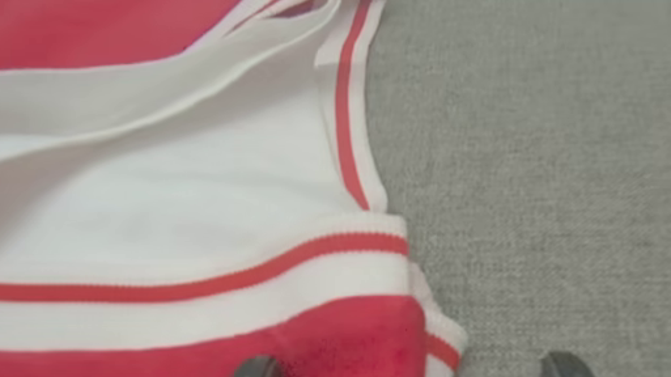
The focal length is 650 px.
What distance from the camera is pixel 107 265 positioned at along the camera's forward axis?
0.126 m

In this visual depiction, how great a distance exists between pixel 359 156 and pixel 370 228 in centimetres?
5.1

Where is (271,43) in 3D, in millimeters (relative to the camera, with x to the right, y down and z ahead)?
(-16, -35, 175)

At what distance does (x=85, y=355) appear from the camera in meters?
0.111

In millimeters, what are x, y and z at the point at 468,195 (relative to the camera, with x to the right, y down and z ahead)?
(29, 2, 140)

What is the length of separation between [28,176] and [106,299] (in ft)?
0.132

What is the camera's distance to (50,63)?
0.699ft

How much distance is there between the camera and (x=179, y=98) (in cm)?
16.1

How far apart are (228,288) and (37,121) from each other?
0.229 ft

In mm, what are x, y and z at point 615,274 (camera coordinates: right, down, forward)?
(52, 16, 116)

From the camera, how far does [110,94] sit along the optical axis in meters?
0.159

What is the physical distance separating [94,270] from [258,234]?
0.031m

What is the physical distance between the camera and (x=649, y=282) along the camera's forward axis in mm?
113

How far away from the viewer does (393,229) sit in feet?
0.348

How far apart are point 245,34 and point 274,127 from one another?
0.027 meters

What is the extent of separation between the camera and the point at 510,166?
145mm

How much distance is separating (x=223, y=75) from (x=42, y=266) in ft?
0.208

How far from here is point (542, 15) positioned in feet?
0.652
